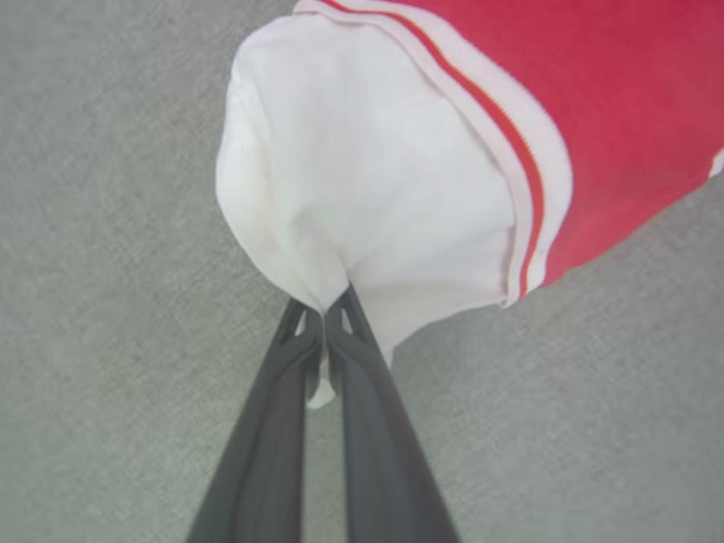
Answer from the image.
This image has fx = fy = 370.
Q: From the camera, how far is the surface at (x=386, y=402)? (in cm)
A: 6.6cm
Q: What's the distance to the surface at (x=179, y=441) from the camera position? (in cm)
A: 16.5cm
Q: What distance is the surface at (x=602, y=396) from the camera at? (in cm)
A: 16.3cm
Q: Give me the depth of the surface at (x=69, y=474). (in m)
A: 0.170m
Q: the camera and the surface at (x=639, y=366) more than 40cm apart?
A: nope
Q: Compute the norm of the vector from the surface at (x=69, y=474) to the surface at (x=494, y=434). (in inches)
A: 8.0in
